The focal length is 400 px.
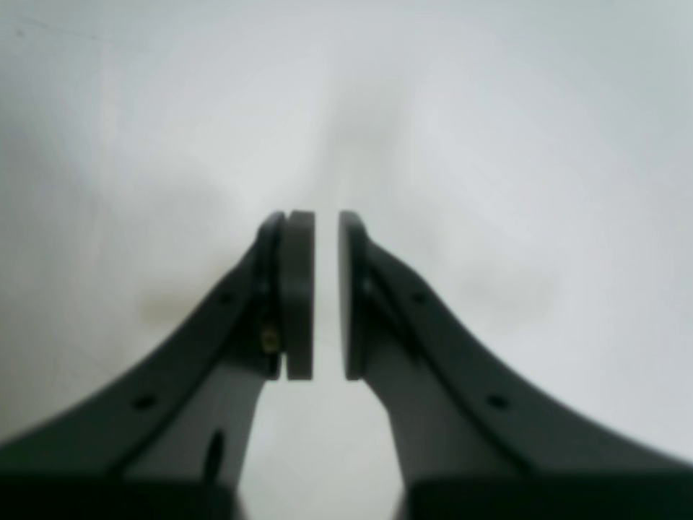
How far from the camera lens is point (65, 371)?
0.591 ft

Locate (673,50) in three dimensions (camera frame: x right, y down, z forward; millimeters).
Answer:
(195, -125, 246)

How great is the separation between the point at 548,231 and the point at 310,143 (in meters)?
0.133

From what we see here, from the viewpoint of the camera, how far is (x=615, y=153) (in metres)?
0.227

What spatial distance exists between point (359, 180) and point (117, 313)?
14.0cm

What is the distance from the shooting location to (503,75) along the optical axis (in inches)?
9.17

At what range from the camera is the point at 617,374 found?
195 millimetres

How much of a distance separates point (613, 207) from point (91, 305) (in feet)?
0.896

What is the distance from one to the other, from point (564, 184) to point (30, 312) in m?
0.282

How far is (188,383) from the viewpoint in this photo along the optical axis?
0.198 feet

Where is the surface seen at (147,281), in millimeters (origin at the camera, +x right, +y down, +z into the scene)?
(-100, 11, 192)

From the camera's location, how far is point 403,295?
84mm

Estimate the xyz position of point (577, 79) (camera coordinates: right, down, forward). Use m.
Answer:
(0.133, -0.104, 0.236)

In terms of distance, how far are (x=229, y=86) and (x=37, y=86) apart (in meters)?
0.107

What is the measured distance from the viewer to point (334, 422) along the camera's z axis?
0.186 m

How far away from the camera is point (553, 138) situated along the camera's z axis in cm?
22.7

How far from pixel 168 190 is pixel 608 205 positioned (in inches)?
9.16

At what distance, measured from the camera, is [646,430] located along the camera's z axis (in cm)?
19.1
